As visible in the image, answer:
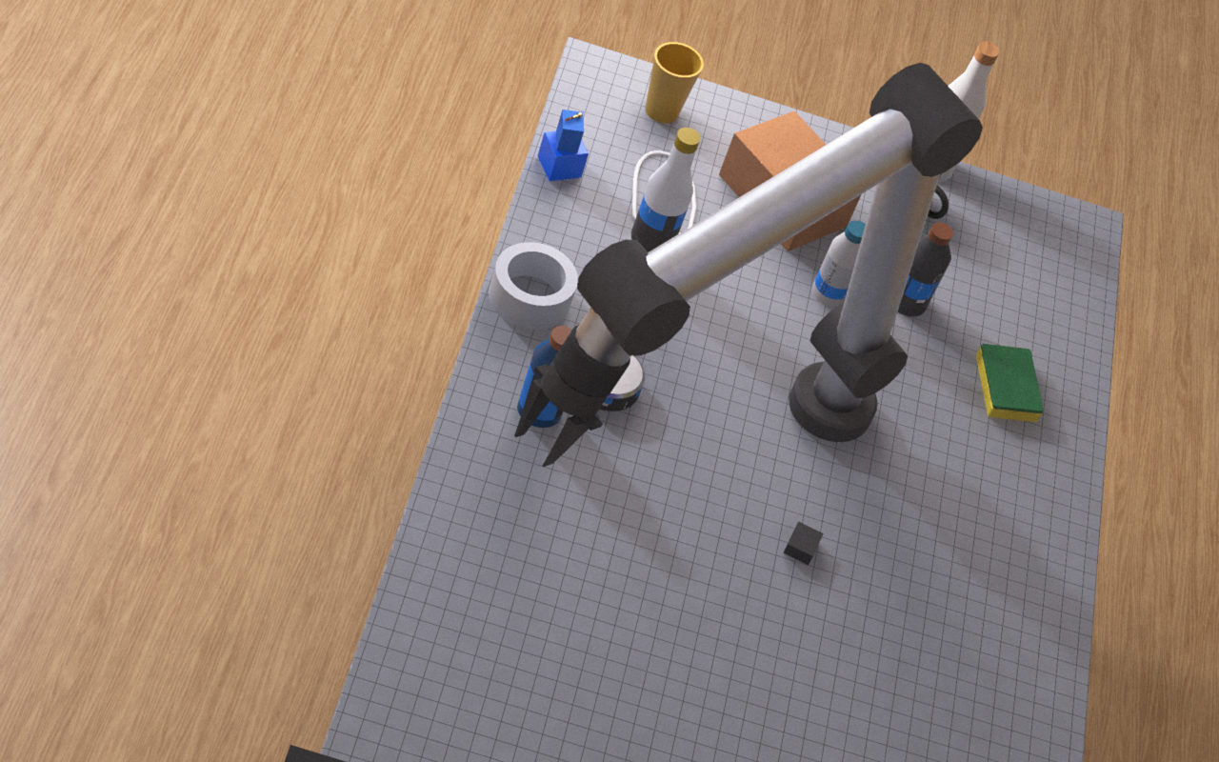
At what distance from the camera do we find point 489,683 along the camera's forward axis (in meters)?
2.473

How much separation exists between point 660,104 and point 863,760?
40.11 inches

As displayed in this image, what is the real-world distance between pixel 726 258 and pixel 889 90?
10.25 inches

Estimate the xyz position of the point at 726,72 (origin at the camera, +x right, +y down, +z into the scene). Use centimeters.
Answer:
(22.2, -58.6, 420.1)

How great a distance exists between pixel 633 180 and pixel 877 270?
0.554 m

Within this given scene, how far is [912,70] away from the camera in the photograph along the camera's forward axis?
2.371 meters

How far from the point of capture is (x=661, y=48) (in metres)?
3.064

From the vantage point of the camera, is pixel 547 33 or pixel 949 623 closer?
pixel 949 623

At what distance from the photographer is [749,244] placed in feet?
7.621

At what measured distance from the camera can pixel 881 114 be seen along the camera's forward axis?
2.368 meters

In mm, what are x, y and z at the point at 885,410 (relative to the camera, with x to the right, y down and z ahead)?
(358, 38, 2866)

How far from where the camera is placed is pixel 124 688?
10.157ft

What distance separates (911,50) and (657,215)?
167.8 centimetres

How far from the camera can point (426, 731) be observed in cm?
241.7

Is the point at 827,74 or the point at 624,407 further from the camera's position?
the point at 827,74

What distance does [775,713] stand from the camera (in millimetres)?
2533

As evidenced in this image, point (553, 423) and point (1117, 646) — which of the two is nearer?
point (553, 423)
